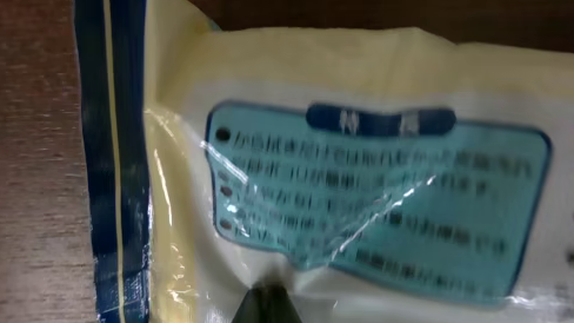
Tell me how far into the scene point x=395, y=314 sits, measured from the camera. In centimetres, please.
9.6 centimetres
Tell me how far into the scene point x=427, y=94 sits, measured from the camera. In centimetres, please.
8.2 centimetres
Tell me how far into the scene point x=59, y=186 sits, measured from the camera. In centimetres, please.
11.0 centimetres
Tell me how far into the scene point x=182, y=35 sits, measured from the camera. In centimetres, please.
8.6 centimetres
Tell me how far into the scene point x=82, y=297 sits, measured from the camera. In centimetres, please.
12.3 centimetres
Tell me how far into the scene point x=94, y=80 sits, measured from the camera. In centimetres, please.
9.1 centimetres
Give the depth of point x=295, y=149 relative to the camera. In centimetres, please.
8.3 centimetres
